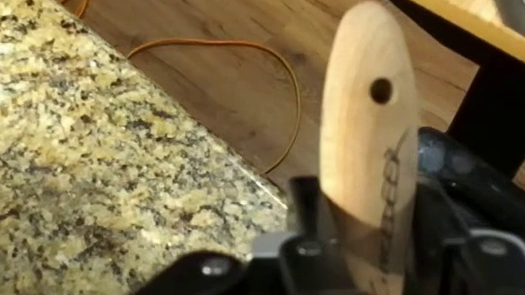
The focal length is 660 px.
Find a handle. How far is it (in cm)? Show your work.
Location: (371, 117)
Endpoints: (320, 164), (417, 168)
Size in the image = √((417 - 320)² + (168 - 164)²) = 97 px
Physical size ≈ 2.2 cm
Distance = focal length × physical size / size in the image = 660 × 2.2 / 97 = 15.0 cm
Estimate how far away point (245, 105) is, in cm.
146.3
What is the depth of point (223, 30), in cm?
156.2
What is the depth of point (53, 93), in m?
0.447
